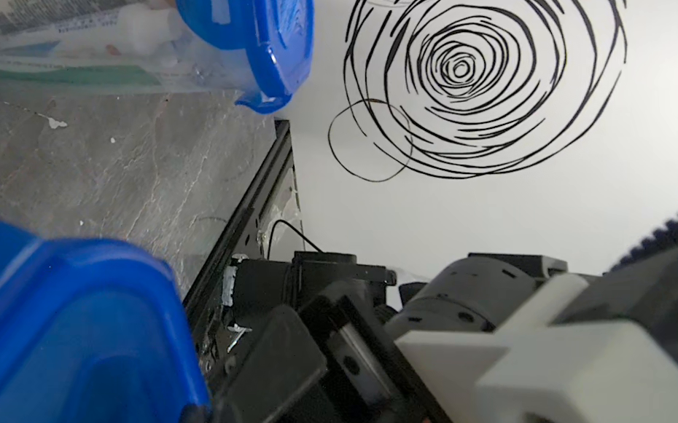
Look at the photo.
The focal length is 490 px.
Q1. What's the depth to the spot at (596, 215), in mm?
A1. 751mm

Q2. Which is nearer to us in this shot, the spot at (600, 35) or the spot at (41, 12)?
A2. The spot at (41, 12)

Q3. which is deeper the spot at (415, 386) or the spot at (348, 28)
A3. The spot at (348, 28)

Q4. dist the spot at (292, 131) to the spot at (596, 215), in mm?
A4. 401mm

Q5. For the log: distance between the spot at (41, 12) and the spot at (348, 28), in mm?
A5. 527mm

Q6. How far is the spot at (415, 386) from the spot at (389, 49), in mm?
A6. 552mm

Q7. Estimate the distance from the camera to the spot at (389, 49). Report lengths in mm.
A7. 660mm

